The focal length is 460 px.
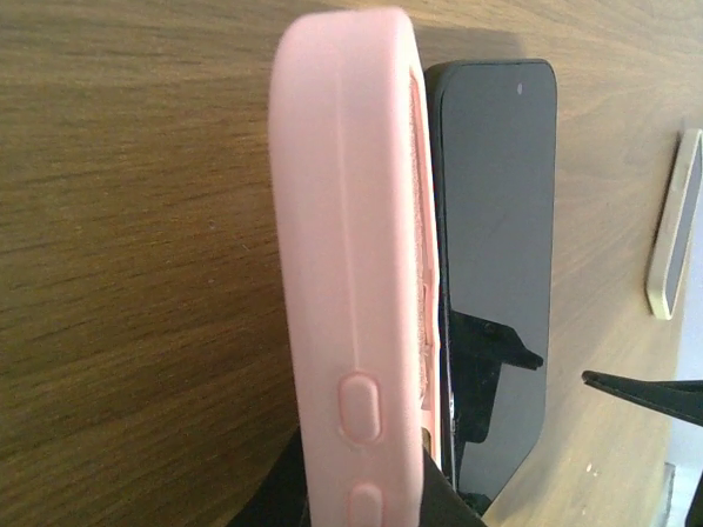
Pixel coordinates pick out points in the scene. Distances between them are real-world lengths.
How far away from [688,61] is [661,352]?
0.263m

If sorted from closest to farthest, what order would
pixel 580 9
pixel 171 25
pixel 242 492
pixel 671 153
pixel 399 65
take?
pixel 399 65 < pixel 171 25 < pixel 242 492 < pixel 580 9 < pixel 671 153

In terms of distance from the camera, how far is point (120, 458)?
0.070 meters

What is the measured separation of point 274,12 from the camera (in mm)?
82

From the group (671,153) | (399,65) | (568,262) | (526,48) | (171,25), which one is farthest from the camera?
(671,153)

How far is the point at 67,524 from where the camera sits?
6.6 cm

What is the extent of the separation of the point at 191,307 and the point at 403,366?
4.2 centimetres

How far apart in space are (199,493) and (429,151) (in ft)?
0.273

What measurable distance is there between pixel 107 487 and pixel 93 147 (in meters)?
0.051

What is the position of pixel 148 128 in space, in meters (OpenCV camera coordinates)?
(-0.030, -0.020, 0.068)

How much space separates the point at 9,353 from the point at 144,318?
1.7 centimetres

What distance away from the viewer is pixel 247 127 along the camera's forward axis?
3.16 inches

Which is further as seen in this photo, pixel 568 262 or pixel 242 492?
pixel 568 262

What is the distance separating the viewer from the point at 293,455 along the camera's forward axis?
72mm

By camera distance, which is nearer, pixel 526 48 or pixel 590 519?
pixel 526 48

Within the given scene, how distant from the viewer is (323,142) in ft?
0.147

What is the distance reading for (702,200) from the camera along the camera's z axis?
1.747 ft

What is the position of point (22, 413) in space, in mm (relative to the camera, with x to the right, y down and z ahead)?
(-44, 20, 60)

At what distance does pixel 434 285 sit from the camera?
11.2 cm

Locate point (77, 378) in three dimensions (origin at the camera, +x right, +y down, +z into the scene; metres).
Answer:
(-0.039, 0.016, 0.065)

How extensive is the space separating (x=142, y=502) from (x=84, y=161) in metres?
0.054

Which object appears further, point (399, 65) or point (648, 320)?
point (648, 320)

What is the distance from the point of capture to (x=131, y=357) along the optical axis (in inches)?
2.75
